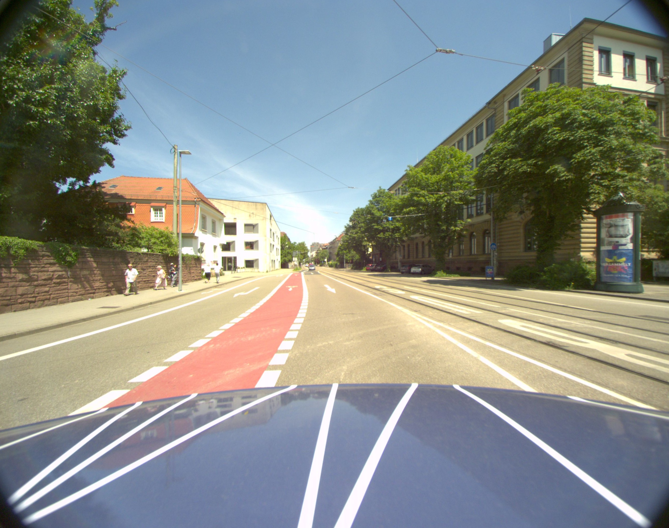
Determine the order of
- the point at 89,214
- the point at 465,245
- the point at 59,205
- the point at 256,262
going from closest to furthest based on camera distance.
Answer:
1. the point at 59,205
2. the point at 89,214
3. the point at 465,245
4. the point at 256,262

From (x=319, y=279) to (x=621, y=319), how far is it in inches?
807

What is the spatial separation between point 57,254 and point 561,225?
81.8 feet

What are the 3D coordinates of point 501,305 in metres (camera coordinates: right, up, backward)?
(6.51, -1.52, -9.23)

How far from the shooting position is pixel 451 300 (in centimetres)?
1047

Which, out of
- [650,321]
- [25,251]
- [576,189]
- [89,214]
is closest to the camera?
[650,321]

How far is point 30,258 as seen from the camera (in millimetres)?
8454

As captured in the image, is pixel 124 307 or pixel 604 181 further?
pixel 604 181

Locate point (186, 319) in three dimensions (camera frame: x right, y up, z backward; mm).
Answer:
(-5043, -1776, -7960)

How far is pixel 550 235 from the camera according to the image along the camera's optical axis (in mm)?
14495

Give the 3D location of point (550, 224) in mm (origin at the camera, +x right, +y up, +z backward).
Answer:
(13681, 2659, -14993)

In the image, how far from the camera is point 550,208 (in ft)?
47.3

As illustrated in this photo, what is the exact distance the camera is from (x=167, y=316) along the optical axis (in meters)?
8.53

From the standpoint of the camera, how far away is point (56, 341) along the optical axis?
19.6 feet

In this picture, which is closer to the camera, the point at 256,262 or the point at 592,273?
the point at 592,273

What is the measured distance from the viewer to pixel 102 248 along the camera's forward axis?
43.3 ft

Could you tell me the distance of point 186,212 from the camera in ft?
77.1

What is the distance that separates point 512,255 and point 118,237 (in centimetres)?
3187

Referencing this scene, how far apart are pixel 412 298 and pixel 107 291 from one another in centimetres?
1514

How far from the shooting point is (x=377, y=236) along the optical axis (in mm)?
46517

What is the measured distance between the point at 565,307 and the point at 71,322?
1677 centimetres

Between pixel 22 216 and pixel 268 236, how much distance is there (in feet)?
121

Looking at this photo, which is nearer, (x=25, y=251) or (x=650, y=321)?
(x=650, y=321)
